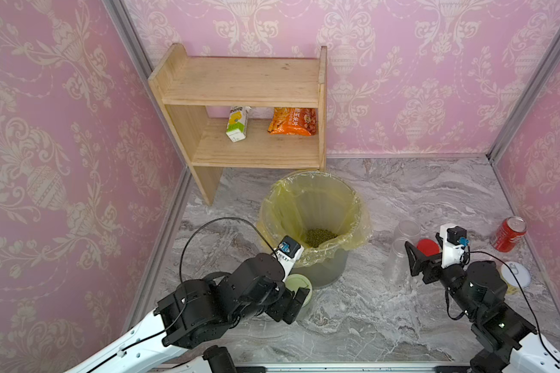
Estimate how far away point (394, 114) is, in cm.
110.8
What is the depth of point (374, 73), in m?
0.99
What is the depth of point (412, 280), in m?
0.92
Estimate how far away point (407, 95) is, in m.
1.05
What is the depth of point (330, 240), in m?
0.71
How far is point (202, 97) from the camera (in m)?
0.76
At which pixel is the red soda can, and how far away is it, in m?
(511, 230), 0.901 m
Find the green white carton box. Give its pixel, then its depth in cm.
(236, 130), 94.5 cm
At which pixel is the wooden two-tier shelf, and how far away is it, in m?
(225, 112), 0.990 m
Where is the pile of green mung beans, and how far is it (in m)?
(316, 236), 0.986 m
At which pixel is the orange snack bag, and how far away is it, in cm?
(286, 121), 96.6 cm
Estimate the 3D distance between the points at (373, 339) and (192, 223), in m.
0.66
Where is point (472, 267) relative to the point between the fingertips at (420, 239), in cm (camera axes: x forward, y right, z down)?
-18.3, 4.1, 2.4
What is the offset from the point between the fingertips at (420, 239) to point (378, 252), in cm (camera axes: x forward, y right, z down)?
18.7, -7.1, 7.3
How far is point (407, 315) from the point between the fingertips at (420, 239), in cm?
22.6
